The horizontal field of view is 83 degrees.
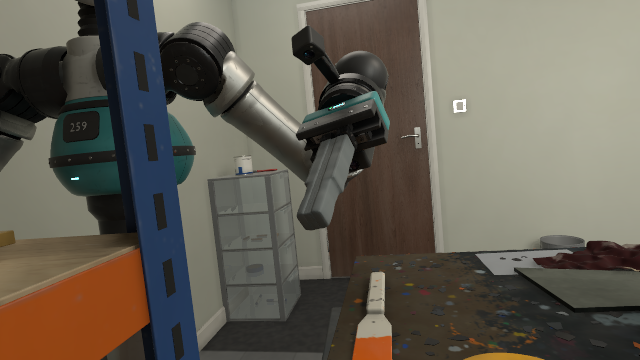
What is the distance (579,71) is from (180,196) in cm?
257.0

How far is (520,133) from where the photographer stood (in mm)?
2449

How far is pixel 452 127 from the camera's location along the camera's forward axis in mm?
2524

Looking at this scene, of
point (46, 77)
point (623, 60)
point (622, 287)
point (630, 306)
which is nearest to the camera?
point (630, 306)

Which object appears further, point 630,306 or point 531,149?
point 531,149

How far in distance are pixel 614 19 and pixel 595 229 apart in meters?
1.349

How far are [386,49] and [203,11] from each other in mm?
1240

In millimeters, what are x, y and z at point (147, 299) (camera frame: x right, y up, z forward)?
(-89, -62, 187)

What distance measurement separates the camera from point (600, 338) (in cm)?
35.1

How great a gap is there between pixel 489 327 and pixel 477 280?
0.448ft

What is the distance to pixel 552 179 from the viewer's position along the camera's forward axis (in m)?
2.440

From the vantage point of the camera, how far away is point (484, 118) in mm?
2481

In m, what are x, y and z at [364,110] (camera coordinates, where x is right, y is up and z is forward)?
(0.040, 0.062, 0.322)

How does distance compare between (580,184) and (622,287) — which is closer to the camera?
(622,287)

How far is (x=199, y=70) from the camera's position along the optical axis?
0.538 meters

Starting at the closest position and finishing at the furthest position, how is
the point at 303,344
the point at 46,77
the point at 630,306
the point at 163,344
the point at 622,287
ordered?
the point at 163,344 → the point at 630,306 → the point at 622,287 → the point at 46,77 → the point at 303,344

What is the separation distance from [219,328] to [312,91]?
170.7 cm

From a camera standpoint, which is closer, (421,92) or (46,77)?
(46,77)

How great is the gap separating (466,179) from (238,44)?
6.386ft

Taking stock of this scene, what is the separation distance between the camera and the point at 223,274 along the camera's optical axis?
7.185 ft

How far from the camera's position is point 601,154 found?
2.372m

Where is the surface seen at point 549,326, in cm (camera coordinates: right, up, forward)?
(24.1, -15.4, 38.0)

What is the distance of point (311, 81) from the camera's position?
2672 mm
